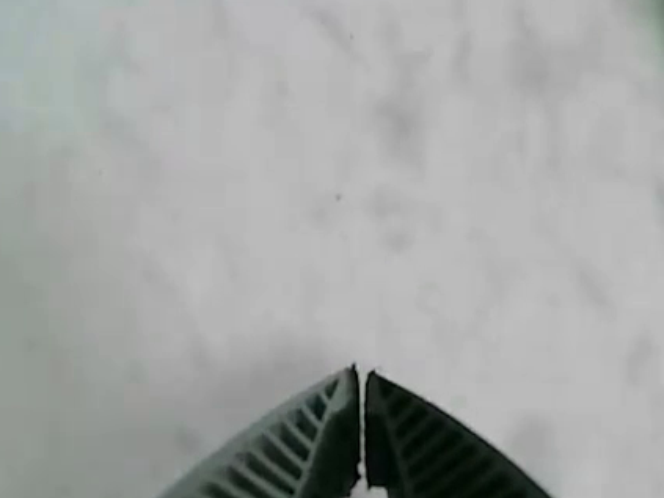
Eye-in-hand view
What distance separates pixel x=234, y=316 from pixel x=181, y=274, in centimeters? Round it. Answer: Best guess: 2 centimeters.
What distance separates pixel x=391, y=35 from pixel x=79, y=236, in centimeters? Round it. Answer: Best guess: 9 centimeters.
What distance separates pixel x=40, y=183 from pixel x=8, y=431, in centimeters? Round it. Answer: Best guess: 6 centimeters.
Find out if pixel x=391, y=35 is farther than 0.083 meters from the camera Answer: Yes
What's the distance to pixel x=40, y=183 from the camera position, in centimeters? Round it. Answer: The depth is 19 centimeters.
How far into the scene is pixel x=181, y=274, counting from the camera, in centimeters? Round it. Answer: It's 18 centimeters away.
